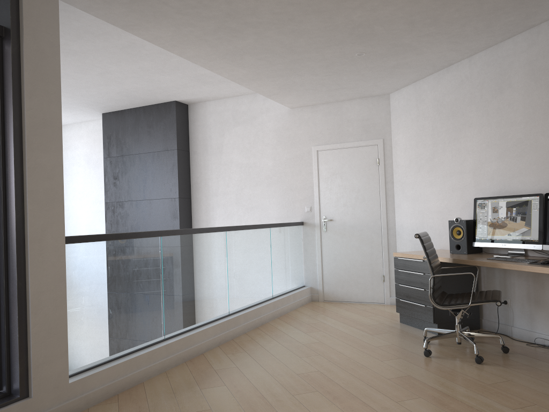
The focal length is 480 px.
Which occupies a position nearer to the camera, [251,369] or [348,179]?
[251,369]

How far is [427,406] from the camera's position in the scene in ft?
9.37

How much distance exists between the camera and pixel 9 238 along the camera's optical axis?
8.87 feet

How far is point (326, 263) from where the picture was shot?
6465 mm

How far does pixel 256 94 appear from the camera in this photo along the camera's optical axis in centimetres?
696

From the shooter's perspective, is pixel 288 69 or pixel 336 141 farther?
pixel 336 141

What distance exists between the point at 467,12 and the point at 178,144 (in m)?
4.64

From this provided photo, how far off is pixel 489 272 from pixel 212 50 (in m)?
3.35

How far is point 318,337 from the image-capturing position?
4575 millimetres

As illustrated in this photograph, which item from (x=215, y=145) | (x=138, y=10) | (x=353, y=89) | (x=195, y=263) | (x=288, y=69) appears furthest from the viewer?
(x=215, y=145)

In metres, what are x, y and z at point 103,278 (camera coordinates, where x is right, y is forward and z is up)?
(-1.20, 3.33, -0.51)

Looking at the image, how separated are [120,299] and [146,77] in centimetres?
346

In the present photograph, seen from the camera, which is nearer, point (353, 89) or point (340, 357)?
point (340, 357)

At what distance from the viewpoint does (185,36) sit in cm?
395

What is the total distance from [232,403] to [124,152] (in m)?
5.52

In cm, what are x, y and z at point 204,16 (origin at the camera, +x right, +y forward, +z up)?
(-53, 358, 142)

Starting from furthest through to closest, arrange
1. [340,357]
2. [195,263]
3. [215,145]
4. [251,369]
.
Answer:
[215,145]
[195,263]
[340,357]
[251,369]

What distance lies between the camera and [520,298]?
425 cm

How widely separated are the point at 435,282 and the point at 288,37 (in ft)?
7.83

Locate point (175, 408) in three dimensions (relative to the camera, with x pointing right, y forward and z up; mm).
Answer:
(-618, 2970, -1264)

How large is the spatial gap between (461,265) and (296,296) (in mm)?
2231

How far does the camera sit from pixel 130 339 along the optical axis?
3539mm

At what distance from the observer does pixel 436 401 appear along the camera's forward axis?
2933 millimetres
